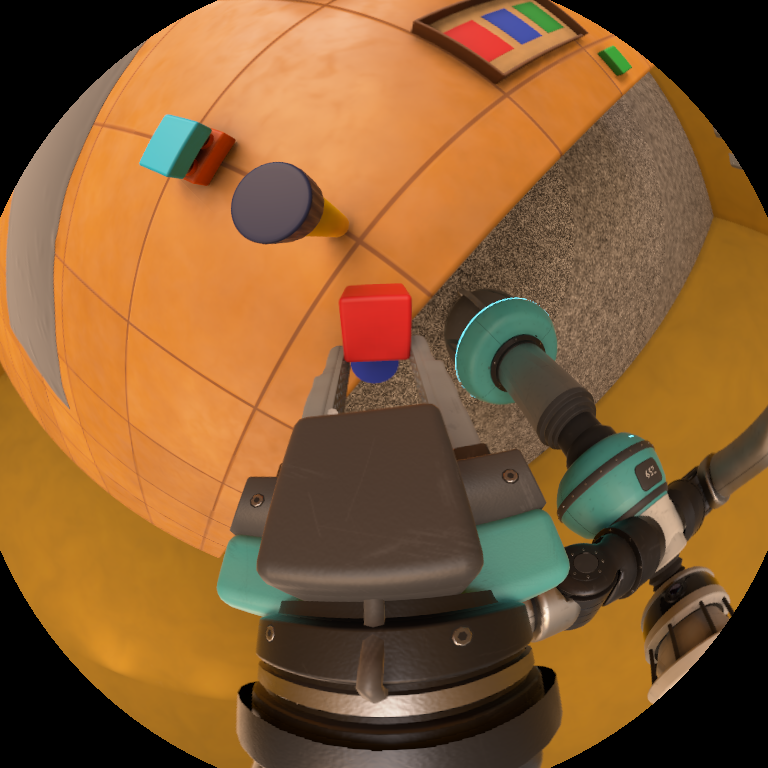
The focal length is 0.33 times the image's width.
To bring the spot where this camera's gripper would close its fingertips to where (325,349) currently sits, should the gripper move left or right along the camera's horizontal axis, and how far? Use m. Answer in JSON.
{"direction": "left", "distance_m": 0.054}

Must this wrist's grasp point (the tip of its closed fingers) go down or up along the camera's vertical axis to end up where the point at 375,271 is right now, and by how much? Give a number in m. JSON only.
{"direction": "up", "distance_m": 0.076}

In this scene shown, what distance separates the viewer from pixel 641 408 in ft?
3.27

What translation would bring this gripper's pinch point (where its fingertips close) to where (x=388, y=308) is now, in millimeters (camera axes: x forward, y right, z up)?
(-36, 6, 19)

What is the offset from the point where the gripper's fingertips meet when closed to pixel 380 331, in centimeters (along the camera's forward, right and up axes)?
(-2.9, 0.2, 0.8)

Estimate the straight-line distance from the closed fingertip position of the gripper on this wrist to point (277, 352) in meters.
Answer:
0.13

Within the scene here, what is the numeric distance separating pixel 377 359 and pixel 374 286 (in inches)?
1.86

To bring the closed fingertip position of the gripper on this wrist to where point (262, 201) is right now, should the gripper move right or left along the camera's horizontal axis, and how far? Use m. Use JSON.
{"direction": "left", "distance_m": 0.031}

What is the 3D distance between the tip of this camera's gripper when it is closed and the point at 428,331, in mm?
904

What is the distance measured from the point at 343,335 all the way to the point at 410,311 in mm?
40

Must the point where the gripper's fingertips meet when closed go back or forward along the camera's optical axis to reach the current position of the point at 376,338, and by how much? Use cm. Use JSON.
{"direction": "back", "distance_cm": 2.7}

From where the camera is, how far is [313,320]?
0.23 meters

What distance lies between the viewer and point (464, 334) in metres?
0.67

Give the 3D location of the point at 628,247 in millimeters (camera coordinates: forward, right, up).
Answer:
(756, 1332, 743)

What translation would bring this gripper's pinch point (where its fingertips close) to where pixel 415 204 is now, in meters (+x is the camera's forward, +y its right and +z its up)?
(0.005, 0.030, 0.128)

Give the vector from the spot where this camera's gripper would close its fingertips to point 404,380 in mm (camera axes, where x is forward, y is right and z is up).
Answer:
(987, 98, -6)

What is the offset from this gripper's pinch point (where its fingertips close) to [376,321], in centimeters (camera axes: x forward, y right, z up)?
(-3.2, 0.0, 1.3)

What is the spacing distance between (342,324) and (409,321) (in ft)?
0.12

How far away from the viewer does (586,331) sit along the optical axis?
1038 mm

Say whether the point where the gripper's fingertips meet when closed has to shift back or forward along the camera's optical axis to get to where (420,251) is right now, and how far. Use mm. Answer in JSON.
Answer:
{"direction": "forward", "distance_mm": 28}
